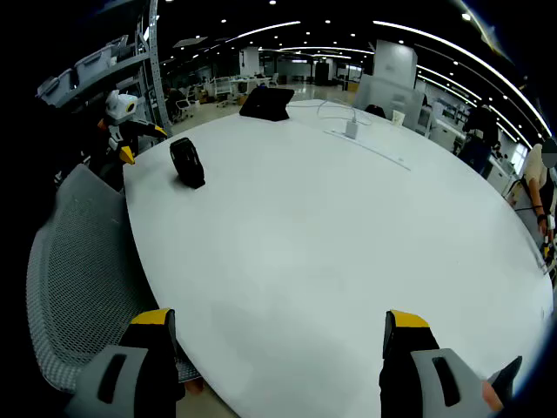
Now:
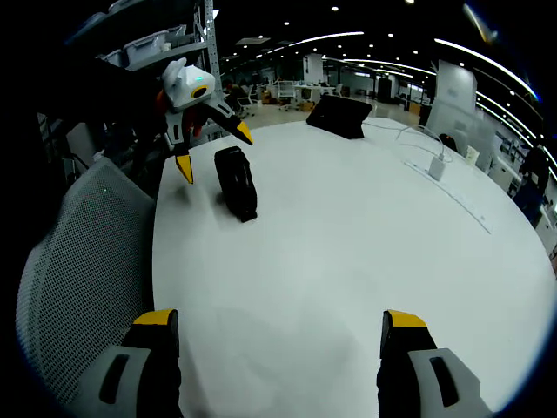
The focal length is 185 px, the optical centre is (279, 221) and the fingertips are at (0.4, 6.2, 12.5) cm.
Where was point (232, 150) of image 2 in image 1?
[182, 140]
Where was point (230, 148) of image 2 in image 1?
[180, 139]
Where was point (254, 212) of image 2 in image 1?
[203, 180]
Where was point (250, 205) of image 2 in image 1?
[199, 176]
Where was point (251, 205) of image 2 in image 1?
[199, 176]
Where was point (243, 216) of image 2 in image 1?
[194, 184]
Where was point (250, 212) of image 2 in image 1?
[199, 180]
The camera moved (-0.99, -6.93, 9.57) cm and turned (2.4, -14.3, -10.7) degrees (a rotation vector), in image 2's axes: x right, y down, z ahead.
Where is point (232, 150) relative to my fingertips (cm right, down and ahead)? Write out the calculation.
Same point in image 1: (182, 140)
Lens distortion: too large to triangulate
Depth ~ 25.6 cm
Right of the camera ~ -7.0 cm
Down from the camera ~ -10.6 cm
From the fingertips = (right, down, depth) - fingertips = (-7.0, -10.6, 25.6) - (0.4, 6.2, 12.5) = (-7.4, -16.8, 13.1) cm
Between the fingers? no
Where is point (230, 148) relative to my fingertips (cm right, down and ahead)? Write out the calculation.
Same point in image 1: (180, 139)
Lens distortion: too large to triangulate
Depth ~ 26.2 cm
Right of the camera ~ -7.6 cm
Down from the camera ~ -11.2 cm
From the fingertips = (right, down, depth) - fingertips = (-7.6, -11.2, 26.2) - (0.4, 6.2, 12.5) = (-8.0, -17.4, 13.7) cm
Between the fingers? no
